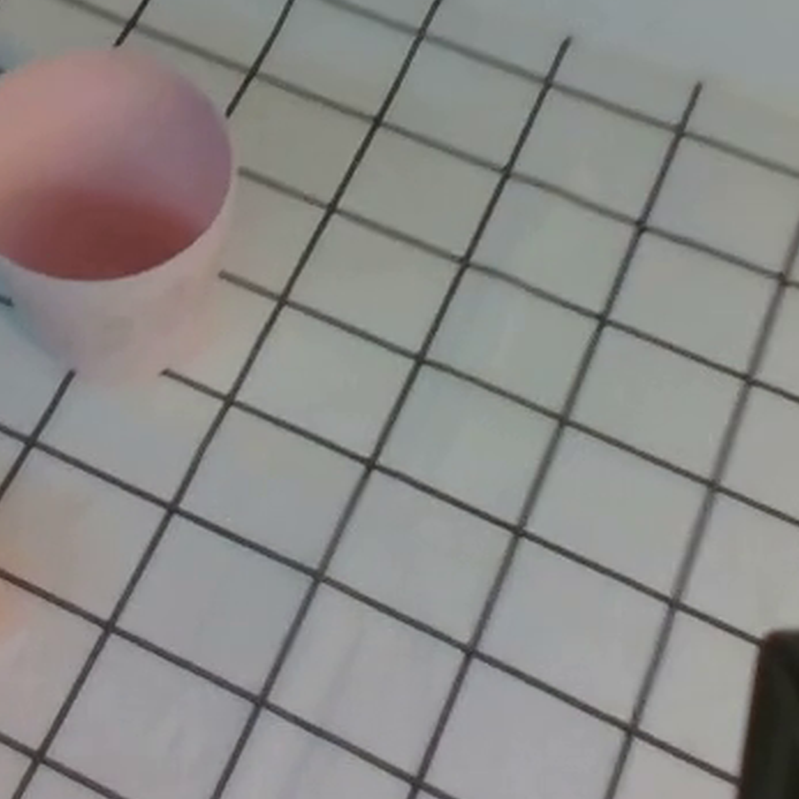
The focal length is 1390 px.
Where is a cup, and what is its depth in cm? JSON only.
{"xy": [90, 157], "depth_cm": 42.8}
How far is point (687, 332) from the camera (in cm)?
44.2
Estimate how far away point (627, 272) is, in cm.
45.1
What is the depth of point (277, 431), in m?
0.424
